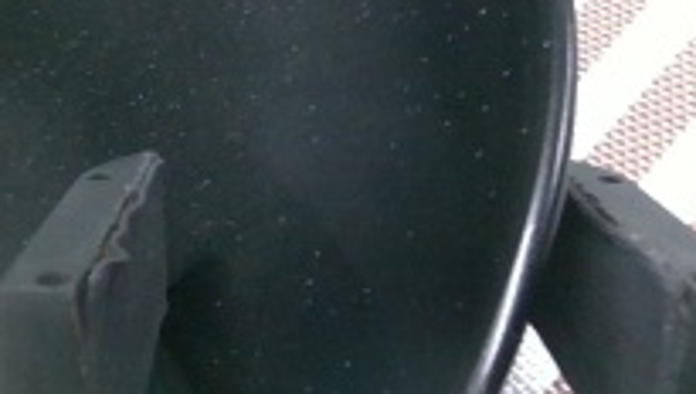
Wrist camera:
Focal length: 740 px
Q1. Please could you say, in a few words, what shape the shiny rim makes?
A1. A smooth, curved arc

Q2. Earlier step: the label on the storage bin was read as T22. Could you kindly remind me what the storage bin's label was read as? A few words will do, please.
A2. It was T22

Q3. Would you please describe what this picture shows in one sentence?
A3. A close-up from a gripper camera shows two dark gripper fingers on either side of the shiny rim of a dark, speckled object, with a pale and reddish patterned surface behind it.

Q4. How far is it from the point at (127, 66) over to point (653, 378)? A rough figure will do.
A4. 0.13 m

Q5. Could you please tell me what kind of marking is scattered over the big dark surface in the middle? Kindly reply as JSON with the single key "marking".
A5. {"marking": "small pale speckles"}

